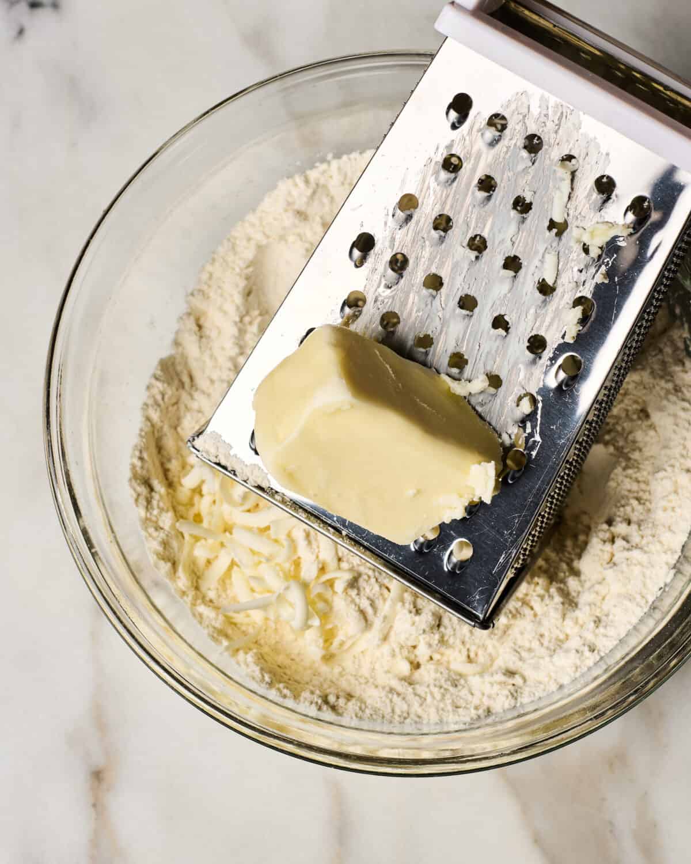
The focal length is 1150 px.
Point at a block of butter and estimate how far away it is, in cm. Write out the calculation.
Location: (372, 436)
Opposite edges: (262, 381), (492, 495)
Size in pixels = √((492 - 262)² + (495 - 381)²) = 257 px
Real size ≈ 7.6 cm
Distance from the camera = focal length × real size / size in pixels = 1150 × 7.6 / 257 = 34.0 cm
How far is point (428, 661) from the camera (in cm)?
41.3
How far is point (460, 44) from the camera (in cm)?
33.5
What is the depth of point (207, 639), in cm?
42.0
